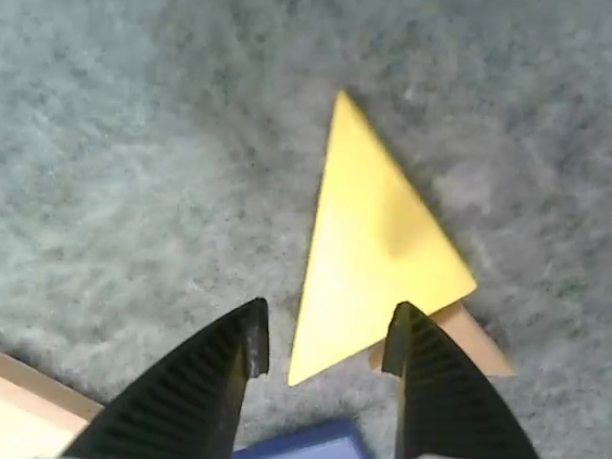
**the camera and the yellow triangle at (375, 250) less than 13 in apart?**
yes

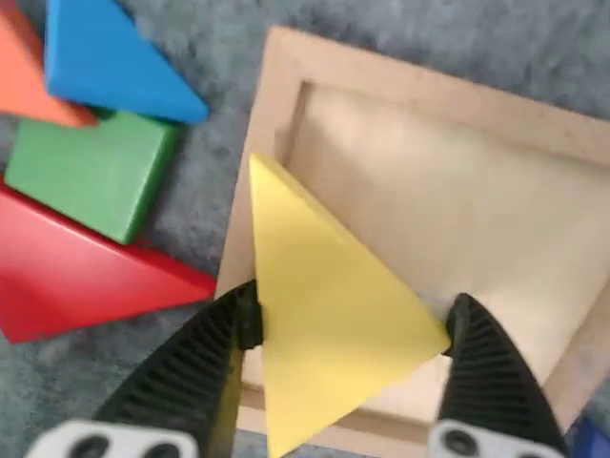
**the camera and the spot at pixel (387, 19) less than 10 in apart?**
yes

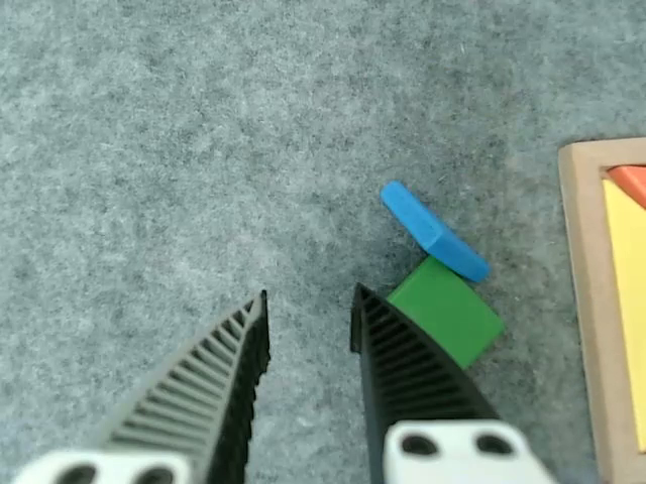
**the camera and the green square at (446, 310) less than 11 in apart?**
yes

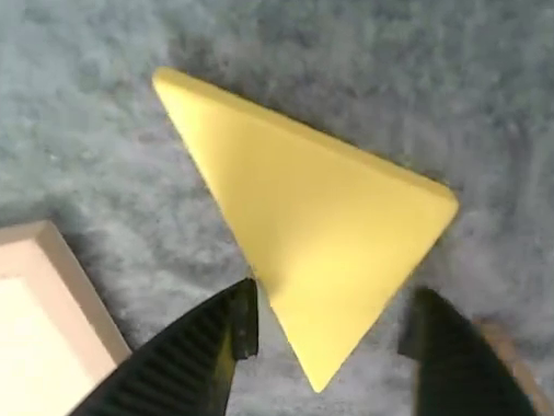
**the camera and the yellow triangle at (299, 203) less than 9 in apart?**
yes

